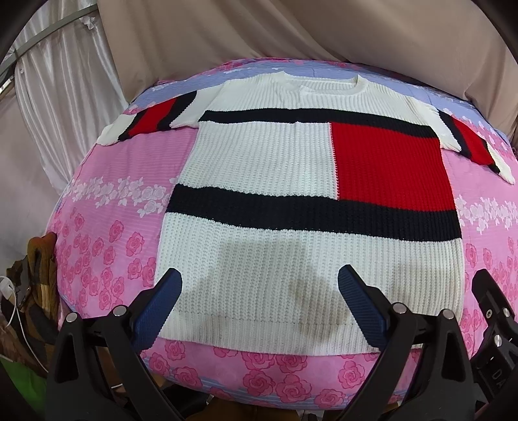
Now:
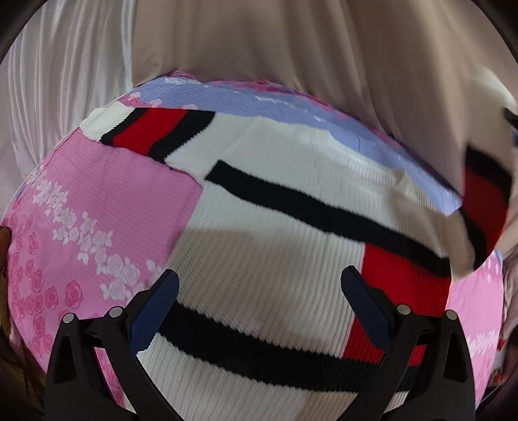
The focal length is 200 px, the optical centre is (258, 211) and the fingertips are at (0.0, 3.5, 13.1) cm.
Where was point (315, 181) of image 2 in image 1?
[278, 100]
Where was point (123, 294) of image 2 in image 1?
[155, 207]
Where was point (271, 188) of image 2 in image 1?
[246, 112]
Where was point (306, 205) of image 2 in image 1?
[273, 113]
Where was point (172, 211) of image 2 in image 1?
[182, 147]
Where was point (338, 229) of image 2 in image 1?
[303, 120]
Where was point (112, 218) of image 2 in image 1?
[141, 170]
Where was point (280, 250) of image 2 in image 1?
[260, 139]
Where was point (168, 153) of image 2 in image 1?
[171, 121]
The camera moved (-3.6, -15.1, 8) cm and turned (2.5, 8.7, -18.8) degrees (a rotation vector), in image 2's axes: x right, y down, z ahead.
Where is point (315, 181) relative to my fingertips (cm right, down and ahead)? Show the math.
Match in image 1: (278, 100)
Lens distortion: too large to triangulate
Estimated depth ≈ 30.7 cm
Right of the camera ≈ 9.1 cm
Down from the camera ≈ -4.8 cm
Offset = (right, down, depth) − fingertips = (9.1, -4.8, 30.7) − (0.0, 3.5, 13.1) = (9.1, -8.3, 17.6) cm
Between the fingers? no
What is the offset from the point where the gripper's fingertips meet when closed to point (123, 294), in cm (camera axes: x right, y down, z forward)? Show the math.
Match in image 1: (155, 207)
Lens distortion: too large to triangulate
Estimated depth ≈ 17.4 cm
Right of the camera ≈ -15.2 cm
Down from the camera ≈ 9.4 cm
Offset = (right, down, depth) − fingertips = (-15.2, 9.4, 17.4) − (0.0, 3.5, 13.1) = (-15.2, 5.9, 4.3) cm
Between the fingers? no
